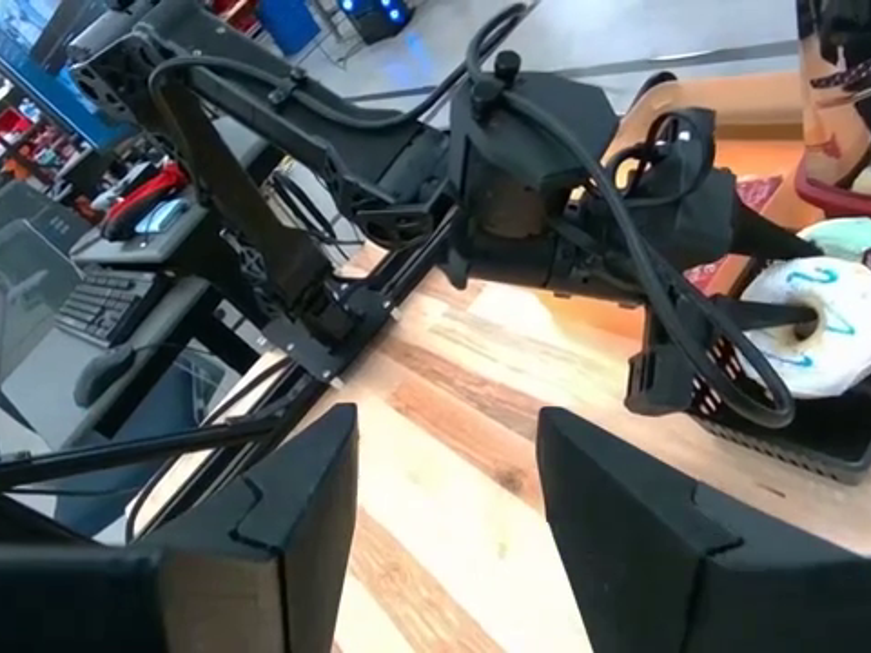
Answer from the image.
Relative to the gripper, the black basket at pixel (831, 441) is on the right.
The camera's distance to the black basket at pixel (831, 441) comes out to 0.327 meters.
In the gripper's frame, the black basket at pixel (831, 441) sits relative to its pointing line, up or down, at 0.118 meters down.
